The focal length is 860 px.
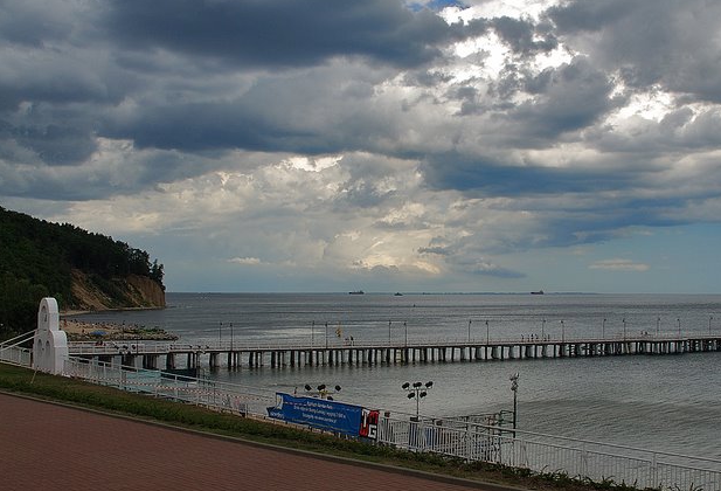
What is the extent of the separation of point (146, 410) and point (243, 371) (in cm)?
5427

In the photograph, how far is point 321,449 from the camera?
17.2 meters

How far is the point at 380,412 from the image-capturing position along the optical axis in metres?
23.1

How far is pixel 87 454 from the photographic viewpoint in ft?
55.6

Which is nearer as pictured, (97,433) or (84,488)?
(84,488)

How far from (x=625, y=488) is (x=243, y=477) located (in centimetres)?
619

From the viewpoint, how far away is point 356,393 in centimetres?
5912

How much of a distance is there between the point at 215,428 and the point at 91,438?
270 cm

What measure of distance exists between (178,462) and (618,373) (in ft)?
204

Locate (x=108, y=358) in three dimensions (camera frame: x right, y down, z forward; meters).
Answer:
(-20.08, 9.09, 71.64)

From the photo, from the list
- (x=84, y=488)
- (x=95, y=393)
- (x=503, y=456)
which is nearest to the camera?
(x=84, y=488)

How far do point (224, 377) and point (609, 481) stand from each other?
204 ft

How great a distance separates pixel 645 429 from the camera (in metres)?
41.3

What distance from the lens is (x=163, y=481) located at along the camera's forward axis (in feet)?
47.0

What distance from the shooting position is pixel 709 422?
1711 inches

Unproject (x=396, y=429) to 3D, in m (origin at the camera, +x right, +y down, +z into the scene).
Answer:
(0.91, 4.56, 21.34)

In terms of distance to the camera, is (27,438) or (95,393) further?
(95,393)

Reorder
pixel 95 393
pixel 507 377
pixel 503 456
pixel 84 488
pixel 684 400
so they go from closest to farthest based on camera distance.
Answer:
pixel 84 488, pixel 503 456, pixel 95 393, pixel 684 400, pixel 507 377

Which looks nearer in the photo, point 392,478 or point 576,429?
point 392,478

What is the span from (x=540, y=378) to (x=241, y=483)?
58.1 metres

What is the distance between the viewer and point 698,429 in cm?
4101

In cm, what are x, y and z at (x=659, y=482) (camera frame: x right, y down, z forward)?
(488, 387, 1369)

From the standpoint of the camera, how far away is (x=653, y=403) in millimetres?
51512
